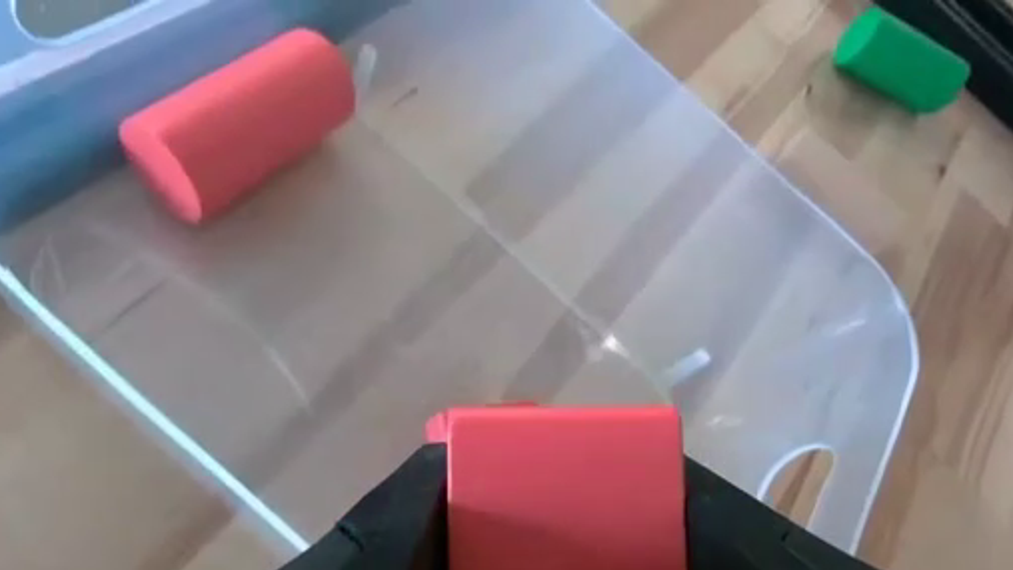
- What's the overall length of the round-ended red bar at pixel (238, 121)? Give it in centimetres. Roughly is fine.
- 7 cm.
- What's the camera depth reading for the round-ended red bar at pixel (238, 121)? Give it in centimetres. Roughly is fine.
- 17 cm.
